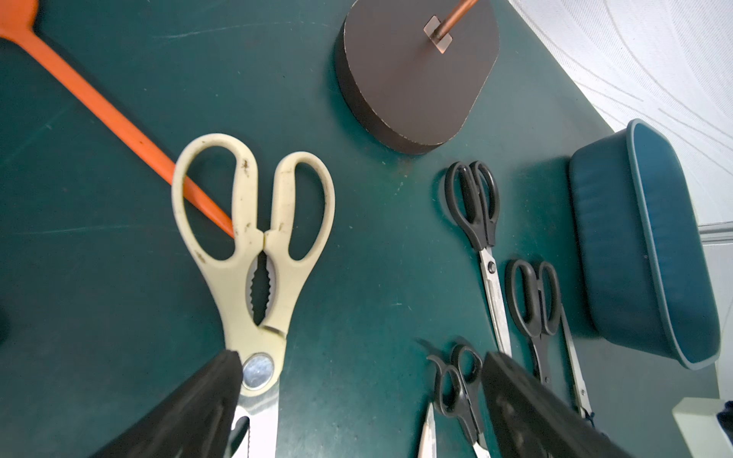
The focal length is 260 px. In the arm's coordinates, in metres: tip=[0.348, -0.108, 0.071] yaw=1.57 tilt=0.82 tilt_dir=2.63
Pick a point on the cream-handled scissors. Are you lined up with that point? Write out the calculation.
Cream-handled scissors: pixel (258, 342)
Where the gripper would land if lowered straight down: (314, 338)
Error right in the picture ≈ -0.032 m
Error up in the picture ≈ 0.003 m
Picture right, in the arm's axes = (cos(yaw), sin(yaw)) = (cos(1.57), sin(1.57)) = (0.001, 1.000)
Picture up, in the arm's axes = (-sin(yaw), cos(yaw)) = (-1.000, 0.001)
Move = error right · picture right + error up · picture up = -0.032 · (0.001, 1.000) + 0.003 · (-1.000, 0.001) = (-0.003, -0.032) m
New position = tip + move = (0.348, -0.108) + (-0.003, -0.032) = (0.345, -0.140) m
Distance to move = √((-0.003)² + (-0.032)²) = 0.032 m
Lined up (within 0.02 m)? 0.032 ≥ 0.02, so no
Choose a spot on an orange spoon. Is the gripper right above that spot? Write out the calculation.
Orange spoon: pixel (136, 139)
Where the gripper would land if lowered straight down: (314, 338)
Error right in the picture ≈ -0.091 m
Error up in the picture ≈ 0.091 m
Picture right, in the arm's axes = (cos(yaw), sin(yaw)) = (cos(1.57), sin(1.57)) = (0.001, 1.000)
Picture up, in the arm's axes = (-sin(yaw), cos(yaw)) = (-1.000, 0.001)
Move = error right · picture right + error up · picture up = -0.091 · (0.001, 1.000) + 0.091 · (-1.000, 0.001) = (-0.091, -0.091) m
New position = tip + move = (0.348, -0.108) + (-0.091, -0.091) = (0.257, -0.199) m
Distance to move = √((-0.091)² + (-0.091)²) = 0.129 m
Lined up (within 0.02 m)? 0.129 ≥ 0.02, so no
